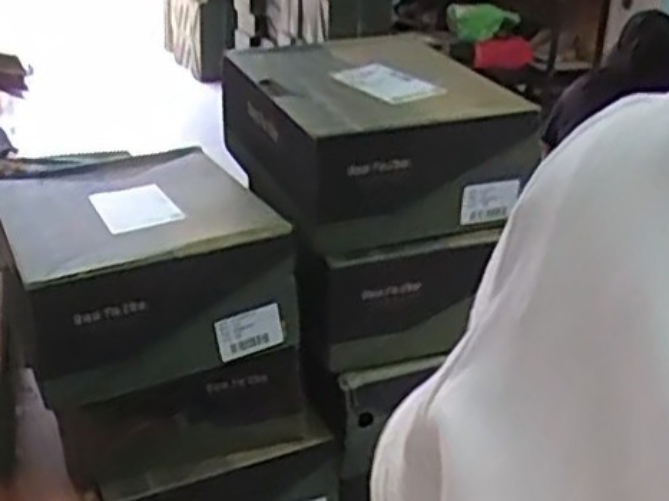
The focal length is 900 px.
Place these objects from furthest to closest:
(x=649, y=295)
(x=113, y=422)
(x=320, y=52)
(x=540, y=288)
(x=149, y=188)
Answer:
(x=320, y=52) → (x=149, y=188) → (x=113, y=422) → (x=540, y=288) → (x=649, y=295)

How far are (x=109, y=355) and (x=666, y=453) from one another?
674 mm

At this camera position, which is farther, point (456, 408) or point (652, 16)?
point (652, 16)

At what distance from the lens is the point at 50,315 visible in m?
0.78

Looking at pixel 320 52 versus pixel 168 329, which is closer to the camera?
pixel 168 329

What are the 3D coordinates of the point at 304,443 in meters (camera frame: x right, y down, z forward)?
(-0.033, 0.209, 0.973)

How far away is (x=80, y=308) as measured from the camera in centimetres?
79.2

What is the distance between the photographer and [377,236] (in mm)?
898

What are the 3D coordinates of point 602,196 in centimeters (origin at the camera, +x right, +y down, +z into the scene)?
(7.5, -1.5, 25.3)

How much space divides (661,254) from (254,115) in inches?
33.22

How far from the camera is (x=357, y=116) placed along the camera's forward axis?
87.6cm

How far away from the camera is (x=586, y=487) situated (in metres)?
0.22

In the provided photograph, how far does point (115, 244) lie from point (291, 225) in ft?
0.56

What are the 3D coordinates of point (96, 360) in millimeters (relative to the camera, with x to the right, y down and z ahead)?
(-217, 100, 813)

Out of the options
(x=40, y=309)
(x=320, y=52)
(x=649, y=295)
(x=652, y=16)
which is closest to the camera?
(x=649, y=295)

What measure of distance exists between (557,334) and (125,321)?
62.5 centimetres

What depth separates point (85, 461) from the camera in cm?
86.9

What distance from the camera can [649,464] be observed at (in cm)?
20.9

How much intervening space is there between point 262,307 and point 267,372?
0.08m

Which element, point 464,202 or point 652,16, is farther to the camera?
point 652,16

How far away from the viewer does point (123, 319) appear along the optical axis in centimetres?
81.3

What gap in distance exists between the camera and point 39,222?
89.9 centimetres

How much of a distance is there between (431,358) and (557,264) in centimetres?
71.3
